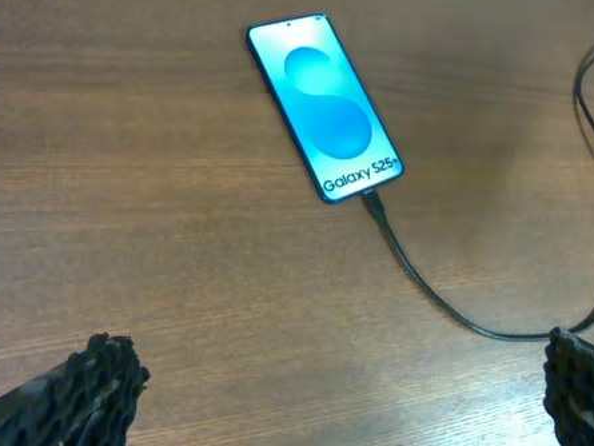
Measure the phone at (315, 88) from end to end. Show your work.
True span ≈ 15.5 cm
Opposite edges: (282, 21), (366, 190)
Span in pixels = √((366 − 282)² + (190 − 21)²) = 189 px
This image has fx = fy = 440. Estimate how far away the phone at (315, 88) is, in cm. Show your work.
Depth = focal length × true span / span in pixels = 440 × 15.5 / 189 = 36.1 cm
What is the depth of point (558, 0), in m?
0.509
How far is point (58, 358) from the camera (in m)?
0.242
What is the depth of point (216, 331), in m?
0.274
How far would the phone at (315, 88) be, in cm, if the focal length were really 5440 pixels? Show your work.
Depth = focal length × true span / span in pixels = 5440 × 15.5 / 189 = 446.1 cm
